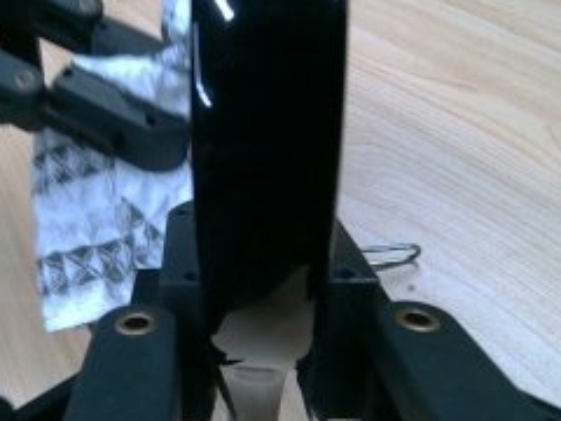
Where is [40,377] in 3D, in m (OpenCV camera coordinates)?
(-0.119, 0.083, 0.238)

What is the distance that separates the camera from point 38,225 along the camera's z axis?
17.2 centimetres

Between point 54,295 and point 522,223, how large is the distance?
0.211 metres

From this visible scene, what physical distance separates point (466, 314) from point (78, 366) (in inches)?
7.13

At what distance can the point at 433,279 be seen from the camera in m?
0.244

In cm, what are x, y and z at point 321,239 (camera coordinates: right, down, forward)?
(0.5, 0.4, 6.8)

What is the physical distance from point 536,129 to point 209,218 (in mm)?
268

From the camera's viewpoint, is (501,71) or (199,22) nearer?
(199,22)

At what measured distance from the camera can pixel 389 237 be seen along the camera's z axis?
10.25 inches

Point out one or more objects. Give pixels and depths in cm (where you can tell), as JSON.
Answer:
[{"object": "small wire clip", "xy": [391, 253]}, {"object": "plate", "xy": [269, 99], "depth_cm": 5.9}]

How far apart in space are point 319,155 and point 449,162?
0.236 m

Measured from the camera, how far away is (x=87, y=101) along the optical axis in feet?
0.440

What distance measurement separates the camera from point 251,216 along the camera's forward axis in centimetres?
6.5

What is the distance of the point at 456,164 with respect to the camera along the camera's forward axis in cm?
28.2

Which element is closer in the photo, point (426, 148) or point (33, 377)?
point (33, 377)

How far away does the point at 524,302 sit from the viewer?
9.16 inches

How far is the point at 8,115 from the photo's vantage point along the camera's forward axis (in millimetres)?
134

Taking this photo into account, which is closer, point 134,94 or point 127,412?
point 127,412
